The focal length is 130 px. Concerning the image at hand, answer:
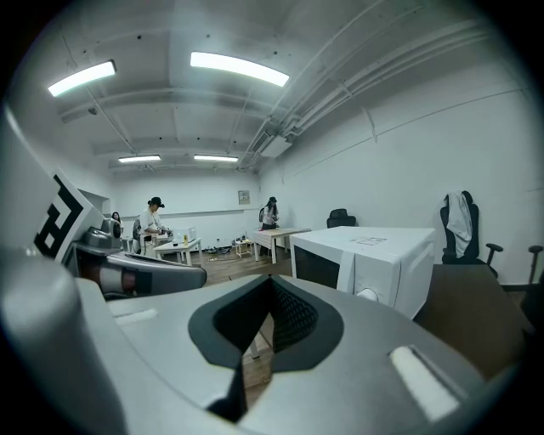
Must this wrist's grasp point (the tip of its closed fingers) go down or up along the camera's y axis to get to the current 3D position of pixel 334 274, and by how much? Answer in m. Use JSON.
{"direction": "down", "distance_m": 0.095}

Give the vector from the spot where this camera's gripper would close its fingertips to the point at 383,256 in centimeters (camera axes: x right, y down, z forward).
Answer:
(18.6, 1.7, 5.7)

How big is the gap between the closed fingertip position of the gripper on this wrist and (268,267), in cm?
79.3

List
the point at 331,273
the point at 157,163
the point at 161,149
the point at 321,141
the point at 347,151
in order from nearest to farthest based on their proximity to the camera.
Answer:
the point at 331,273 < the point at 347,151 < the point at 321,141 < the point at 161,149 < the point at 157,163

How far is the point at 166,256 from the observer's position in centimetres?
330.7

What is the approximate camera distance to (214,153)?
3498mm

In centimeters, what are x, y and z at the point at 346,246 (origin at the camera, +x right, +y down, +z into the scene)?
(16.3, 7.5, 25.7)

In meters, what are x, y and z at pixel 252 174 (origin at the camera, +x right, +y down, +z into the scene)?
(-0.827, -1.585, 5.111)

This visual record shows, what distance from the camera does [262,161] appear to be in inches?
176.92

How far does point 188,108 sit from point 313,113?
2.457 m

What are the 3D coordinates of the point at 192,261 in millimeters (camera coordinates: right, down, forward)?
(-2255, 1353, 3130)

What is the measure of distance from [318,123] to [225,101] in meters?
1.937

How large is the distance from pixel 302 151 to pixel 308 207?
4.439ft

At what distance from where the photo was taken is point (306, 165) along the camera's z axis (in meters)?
2.785

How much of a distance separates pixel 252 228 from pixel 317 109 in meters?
4.330

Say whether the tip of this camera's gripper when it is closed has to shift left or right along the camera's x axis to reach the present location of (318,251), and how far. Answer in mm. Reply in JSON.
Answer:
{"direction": "right", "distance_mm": 132}

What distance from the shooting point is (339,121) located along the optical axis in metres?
1.899

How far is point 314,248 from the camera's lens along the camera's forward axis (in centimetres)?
35.2

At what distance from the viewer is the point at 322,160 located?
2375 mm

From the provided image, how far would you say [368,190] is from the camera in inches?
65.56

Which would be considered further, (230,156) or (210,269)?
(230,156)

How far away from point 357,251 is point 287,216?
3358mm

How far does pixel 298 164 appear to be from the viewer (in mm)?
3006

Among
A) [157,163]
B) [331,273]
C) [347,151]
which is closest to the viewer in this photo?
[331,273]

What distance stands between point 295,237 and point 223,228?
447.3cm

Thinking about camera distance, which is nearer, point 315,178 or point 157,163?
point 315,178

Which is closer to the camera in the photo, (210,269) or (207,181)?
(210,269)
